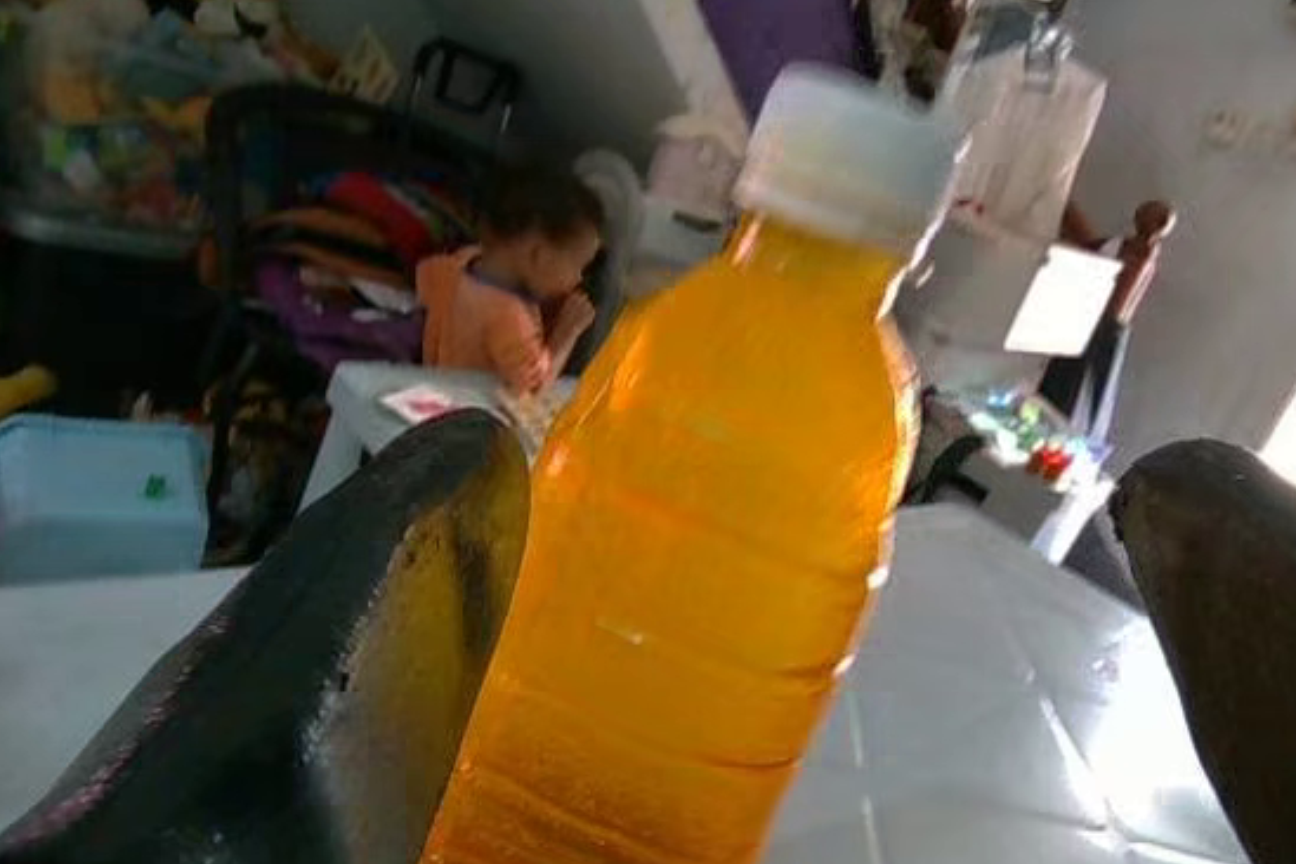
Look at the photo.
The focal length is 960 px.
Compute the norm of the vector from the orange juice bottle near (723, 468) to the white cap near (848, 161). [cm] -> 3.8cm
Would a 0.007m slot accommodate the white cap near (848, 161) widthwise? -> no
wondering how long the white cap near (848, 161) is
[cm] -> 2.4cm
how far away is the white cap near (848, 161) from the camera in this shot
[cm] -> 11.0cm
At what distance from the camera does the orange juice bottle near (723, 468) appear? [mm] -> 114mm
